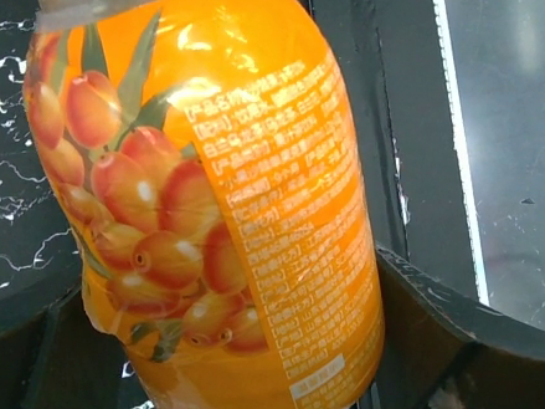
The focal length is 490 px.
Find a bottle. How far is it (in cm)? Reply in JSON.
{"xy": [221, 219], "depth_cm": 7.6}
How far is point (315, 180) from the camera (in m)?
0.084
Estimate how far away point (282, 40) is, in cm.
8.0
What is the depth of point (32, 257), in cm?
47.7
